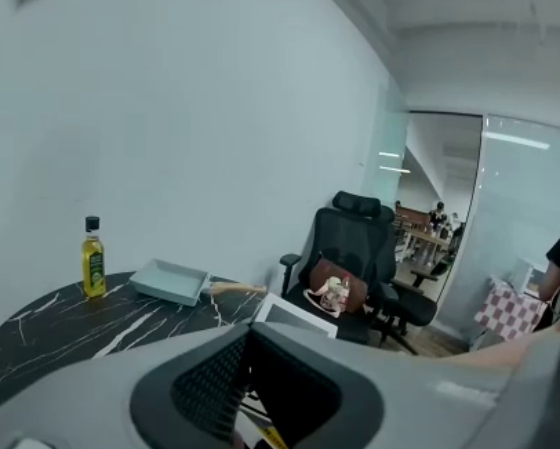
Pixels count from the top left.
Depth of the surface at column 415, row 321 from the viewer?

Looks like 1.332 metres.

From where this photo was taken, how far away is the surface at column 232, row 335?

About 0.090 metres from the camera.

Figure out whether the stove at column 295, row 314 or the pan at column 170, row 281 is nearer the camera.

The stove, it seems.

How far does the bottle at column 93, row 257 lie from the point of view of this shot?

The depth is 0.380 metres.

Determine whether the surface at column 155, row 126 is located at a distance greater than 0.45 metres from the camera. Write 1 for yes and 0 for no.

1

Depth to the surface at column 144, row 207, please.

Roughly 0.736 metres from the viewpoint.

Along the viewing direction, how far away is the surface at column 396, row 191?

That's 2.529 metres.

